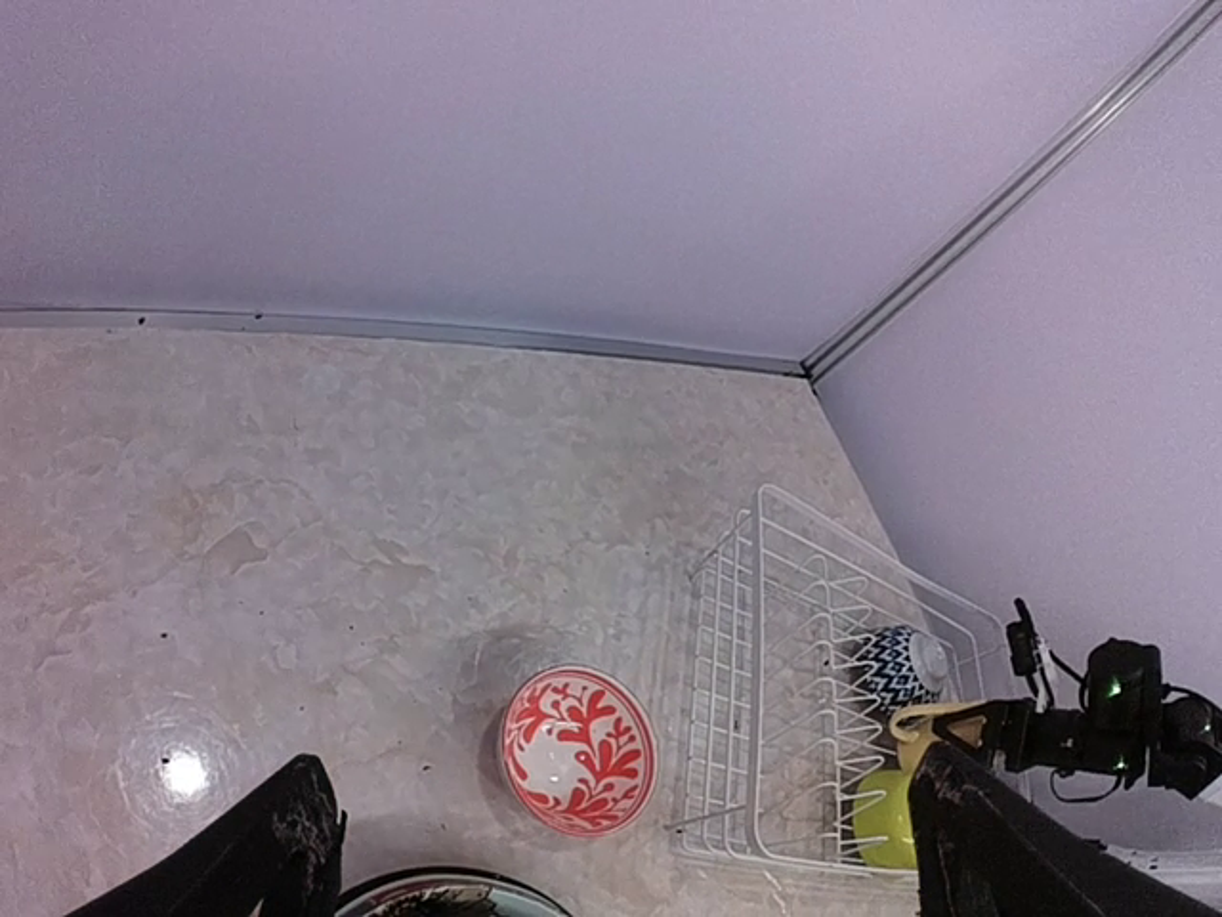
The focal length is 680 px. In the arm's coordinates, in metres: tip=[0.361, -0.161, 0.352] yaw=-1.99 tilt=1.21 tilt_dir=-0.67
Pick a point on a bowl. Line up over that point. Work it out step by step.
Bowl: pixel (579, 749)
Where the gripper would land: (307, 863)
Gap right in the image ~ 0.173 m
Gap up in the image ~ 0.102 m
Image right, in the arm's axes = (cos(yaw), sin(yaw)) = (cos(-1.99), sin(-1.99)) = (-0.407, -0.913)
Image up, in the arm's axes = (-sin(yaw), cos(yaw)) = (0.913, -0.407)
Move = gap right * image right + gap up * image up = 0.173 * (-0.407, -0.913) + 0.102 * (0.913, -0.407) = (0.023, -0.199) m
Target = tip + move = (0.361, -0.161) + (0.023, -0.199) = (0.384, -0.360) m
Distance to move = sqrt(0.023**2 + (-0.199)**2) = 0.200 m
Lined up before the move (within 0.02 m)? 0.200 >= 0.02, so no
